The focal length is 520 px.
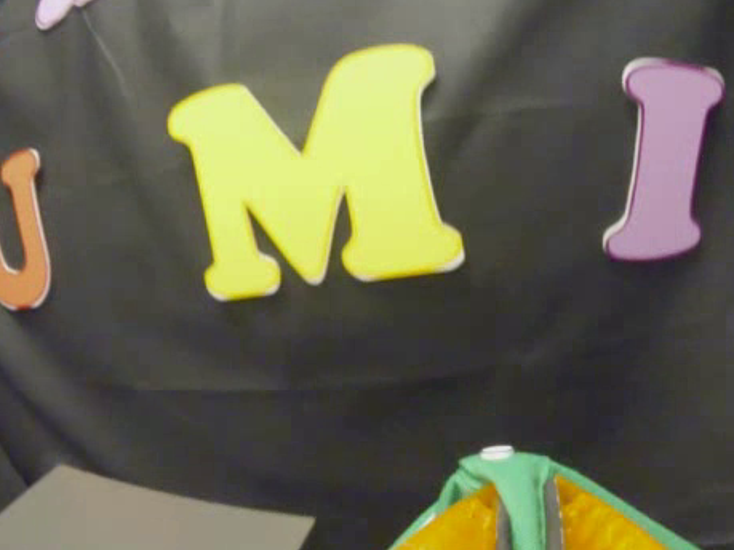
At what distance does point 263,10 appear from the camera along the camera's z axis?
61.9 centimetres

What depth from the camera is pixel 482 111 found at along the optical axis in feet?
1.950

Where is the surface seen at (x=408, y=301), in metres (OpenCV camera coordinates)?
(0.054, 0.039, 0.688)

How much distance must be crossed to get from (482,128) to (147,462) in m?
0.893

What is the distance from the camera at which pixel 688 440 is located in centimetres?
66.2

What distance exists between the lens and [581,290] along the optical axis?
64.6 centimetres

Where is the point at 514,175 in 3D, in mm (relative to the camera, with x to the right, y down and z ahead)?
(174, -142, 611)

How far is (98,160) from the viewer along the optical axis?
0.741 meters

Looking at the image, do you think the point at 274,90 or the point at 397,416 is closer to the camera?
the point at 274,90

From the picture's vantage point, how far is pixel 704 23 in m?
0.497

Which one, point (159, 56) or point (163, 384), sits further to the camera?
point (163, 384)

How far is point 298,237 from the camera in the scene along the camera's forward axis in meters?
0.677

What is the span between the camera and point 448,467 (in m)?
0.764

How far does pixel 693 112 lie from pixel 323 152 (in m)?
0.470

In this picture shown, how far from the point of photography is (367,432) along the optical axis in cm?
77.1

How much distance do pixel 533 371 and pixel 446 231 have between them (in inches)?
10.32

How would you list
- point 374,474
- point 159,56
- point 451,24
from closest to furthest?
point 451,24
point 159,56
point 374,474

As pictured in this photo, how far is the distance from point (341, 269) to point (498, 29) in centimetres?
39.8

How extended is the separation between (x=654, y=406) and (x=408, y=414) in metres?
0.372

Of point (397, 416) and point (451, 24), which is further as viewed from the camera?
point (397, 416)

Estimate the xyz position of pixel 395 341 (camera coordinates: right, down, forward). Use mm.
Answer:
(37, 103, 711)

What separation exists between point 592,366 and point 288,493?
571 millimetres

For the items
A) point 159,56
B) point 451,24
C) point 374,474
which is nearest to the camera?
point 451,24
